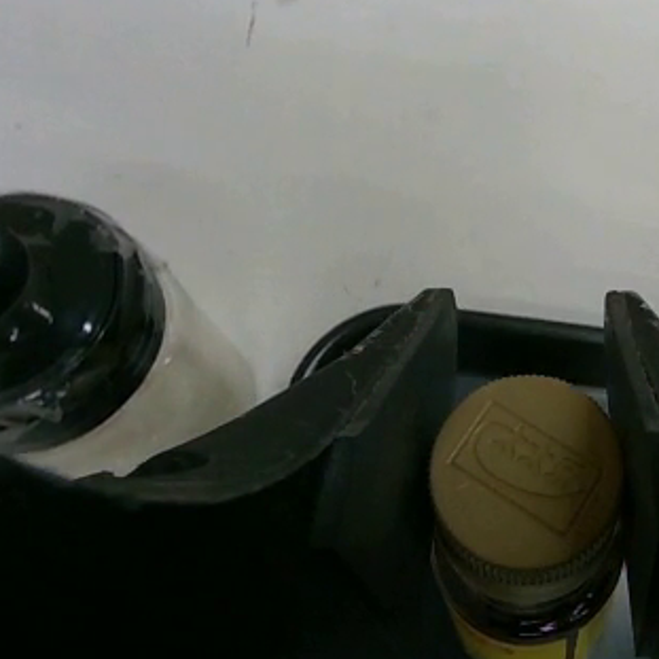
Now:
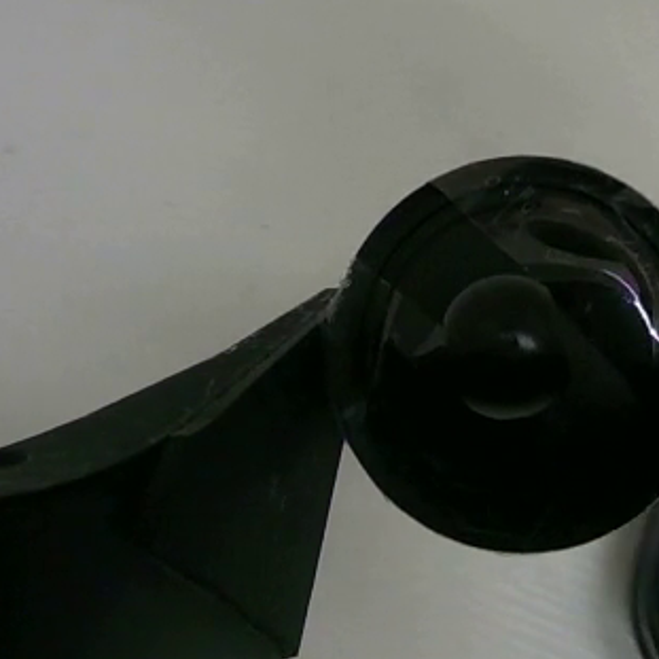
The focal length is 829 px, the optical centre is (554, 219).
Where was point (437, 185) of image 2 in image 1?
moved
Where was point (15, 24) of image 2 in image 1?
out of view
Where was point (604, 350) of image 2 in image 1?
moved
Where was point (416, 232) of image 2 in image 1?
moved
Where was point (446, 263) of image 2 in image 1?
moved
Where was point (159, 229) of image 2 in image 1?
out of view
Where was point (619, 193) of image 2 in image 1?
moved
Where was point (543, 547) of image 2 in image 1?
moved
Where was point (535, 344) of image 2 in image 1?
moved
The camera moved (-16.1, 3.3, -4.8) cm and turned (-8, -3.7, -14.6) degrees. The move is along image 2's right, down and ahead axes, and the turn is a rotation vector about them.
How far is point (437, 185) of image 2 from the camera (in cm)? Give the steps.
In image 1: it moved, so can't triangulate
Estimated depth ≈ 13.2 cm
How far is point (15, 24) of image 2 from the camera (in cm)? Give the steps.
In image 1: out of view, so can't triangulate
Estimated depth ≈ 32.0 cm
